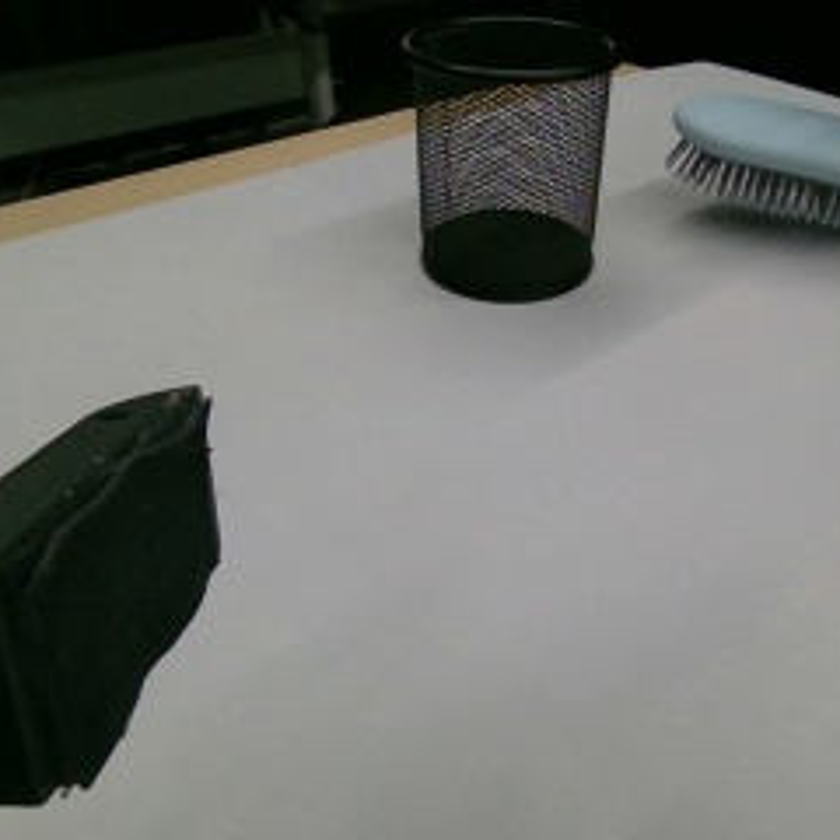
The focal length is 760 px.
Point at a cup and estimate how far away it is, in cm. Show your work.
Location: (523, 169)
Edges: (418, 159), (600, 159)
Size in the image = 600 - 418 = 182 px
Real size ≈ 7.6 cm
Distance from the camera = focal length × real size / size in the image = 760 × 7.6 / 182 = 31.7 cm
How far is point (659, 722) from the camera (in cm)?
19.1
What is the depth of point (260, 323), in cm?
32.4
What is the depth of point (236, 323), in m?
0.32
